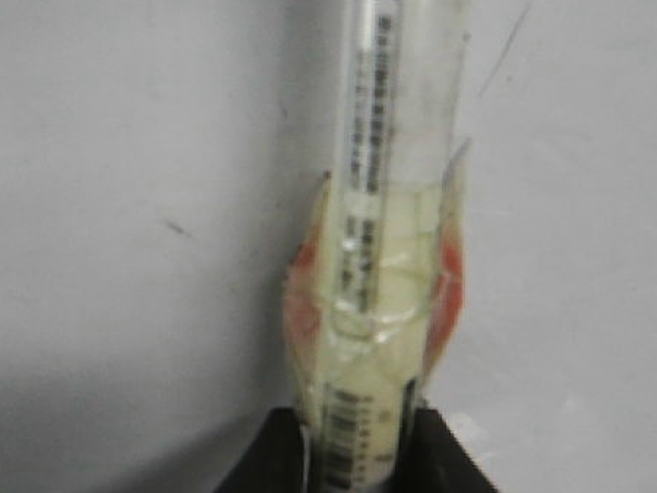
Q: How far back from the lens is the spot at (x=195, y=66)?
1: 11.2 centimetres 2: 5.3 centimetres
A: 1
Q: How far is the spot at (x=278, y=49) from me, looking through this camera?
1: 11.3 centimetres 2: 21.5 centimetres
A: 1
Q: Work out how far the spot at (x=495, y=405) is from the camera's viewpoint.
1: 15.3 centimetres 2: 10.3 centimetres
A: 1
